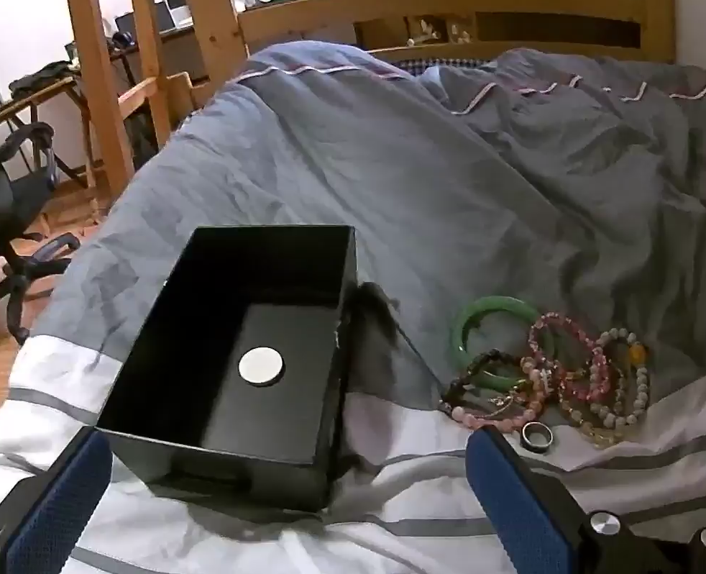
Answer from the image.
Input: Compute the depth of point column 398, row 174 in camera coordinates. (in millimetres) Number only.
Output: 428
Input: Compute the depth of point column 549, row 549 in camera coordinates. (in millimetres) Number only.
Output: 66
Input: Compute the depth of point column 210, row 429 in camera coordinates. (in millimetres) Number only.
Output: 262
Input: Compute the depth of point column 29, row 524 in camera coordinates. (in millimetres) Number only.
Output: 57
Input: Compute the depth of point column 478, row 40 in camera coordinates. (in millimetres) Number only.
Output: 954
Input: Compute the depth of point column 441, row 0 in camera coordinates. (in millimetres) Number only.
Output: 811
